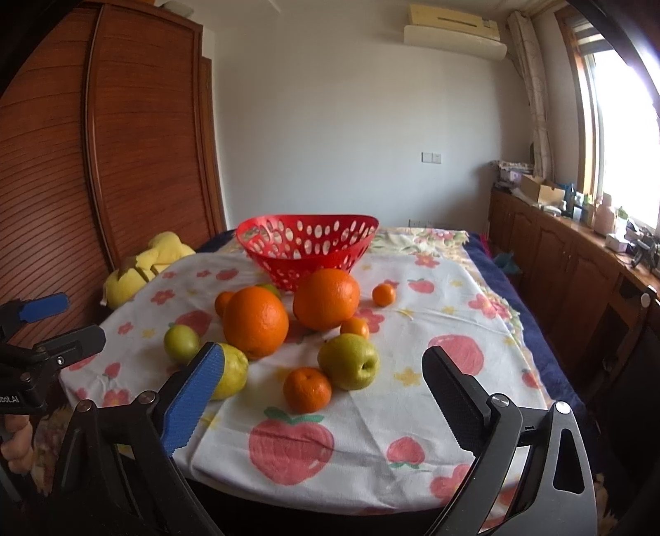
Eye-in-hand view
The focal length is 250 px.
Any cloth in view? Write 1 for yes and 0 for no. 1
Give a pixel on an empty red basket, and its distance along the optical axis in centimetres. column 307, row 248, 53.4 cm
